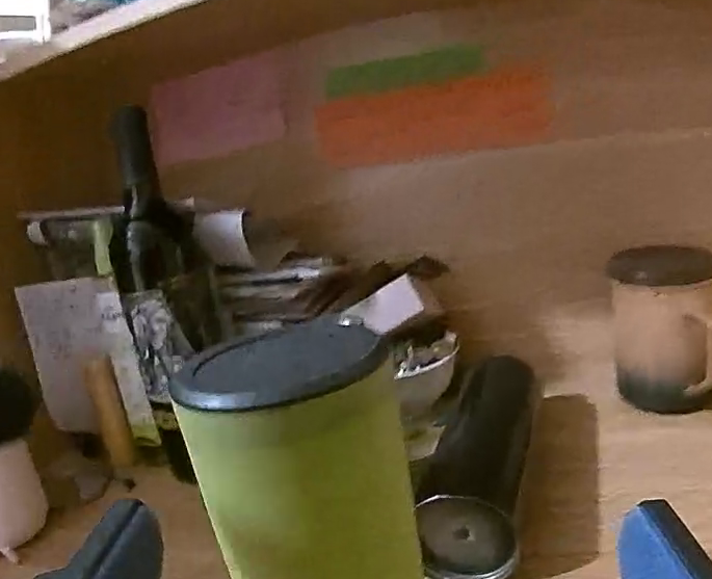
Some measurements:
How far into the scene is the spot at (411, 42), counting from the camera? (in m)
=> 0.526 m
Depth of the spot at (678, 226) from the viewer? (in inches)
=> 19.2 in
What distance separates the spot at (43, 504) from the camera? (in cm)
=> 44.2 cm
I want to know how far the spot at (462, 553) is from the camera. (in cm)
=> 32.0 cm
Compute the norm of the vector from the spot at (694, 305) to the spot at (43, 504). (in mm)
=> 516 mm
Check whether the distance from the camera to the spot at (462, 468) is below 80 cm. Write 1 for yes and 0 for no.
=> 1
